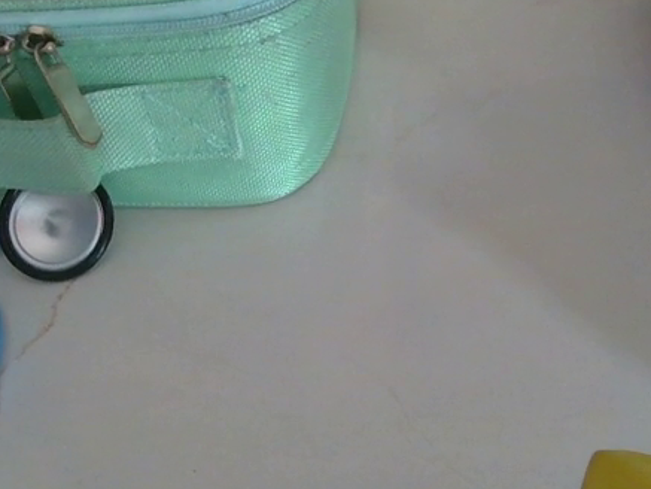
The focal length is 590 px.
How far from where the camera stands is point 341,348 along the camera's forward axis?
0.189 m

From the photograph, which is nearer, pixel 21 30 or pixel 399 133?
pixel 21 30

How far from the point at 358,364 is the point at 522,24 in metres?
0.223

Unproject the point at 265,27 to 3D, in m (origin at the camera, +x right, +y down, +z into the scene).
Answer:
(-0.020, -0.071, 0.192)

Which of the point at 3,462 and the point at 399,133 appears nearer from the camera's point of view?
the point at 3,462

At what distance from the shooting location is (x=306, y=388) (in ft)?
0.590

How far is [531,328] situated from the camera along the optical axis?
0.189 meters

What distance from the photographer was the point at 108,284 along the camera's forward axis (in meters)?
0.216

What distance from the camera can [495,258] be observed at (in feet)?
0.687

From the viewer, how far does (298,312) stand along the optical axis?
0.200 meters

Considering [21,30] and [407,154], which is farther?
[407,154]

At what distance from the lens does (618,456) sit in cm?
8.7

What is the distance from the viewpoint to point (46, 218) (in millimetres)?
218

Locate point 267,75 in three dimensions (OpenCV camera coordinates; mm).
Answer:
(-20, -59, 205)

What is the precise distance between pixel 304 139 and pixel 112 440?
132mm

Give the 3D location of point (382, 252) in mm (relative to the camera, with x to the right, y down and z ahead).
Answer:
(20, 3, 216)

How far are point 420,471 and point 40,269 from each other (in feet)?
0.510

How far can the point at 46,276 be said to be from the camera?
21.6 cm

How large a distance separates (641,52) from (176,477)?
27.6 cm

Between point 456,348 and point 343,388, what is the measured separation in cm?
3.8

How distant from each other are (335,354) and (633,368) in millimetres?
87
